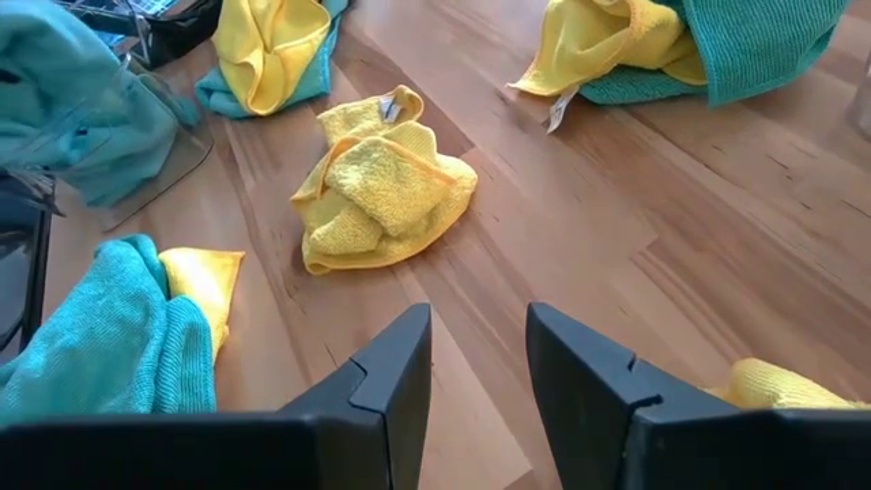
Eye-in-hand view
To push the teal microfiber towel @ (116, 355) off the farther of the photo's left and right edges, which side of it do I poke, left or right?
left
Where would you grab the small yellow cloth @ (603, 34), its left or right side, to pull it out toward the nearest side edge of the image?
right
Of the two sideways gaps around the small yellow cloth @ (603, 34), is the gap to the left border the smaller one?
no
